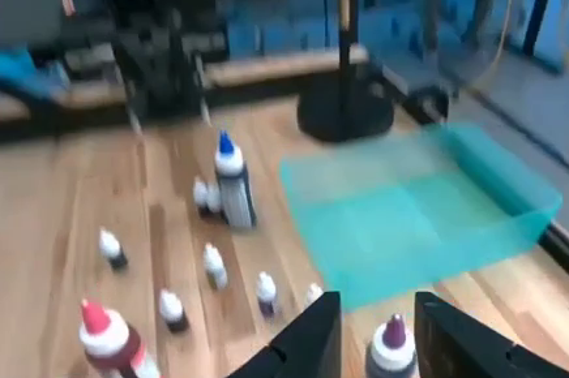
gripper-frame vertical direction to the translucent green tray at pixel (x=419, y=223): down
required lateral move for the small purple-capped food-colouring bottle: right
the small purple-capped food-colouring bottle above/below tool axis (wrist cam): down by 12 cm
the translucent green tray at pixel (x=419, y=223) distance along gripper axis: 38 cm
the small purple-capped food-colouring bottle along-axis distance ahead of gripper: 13 cm
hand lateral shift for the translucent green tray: right by 8 cm
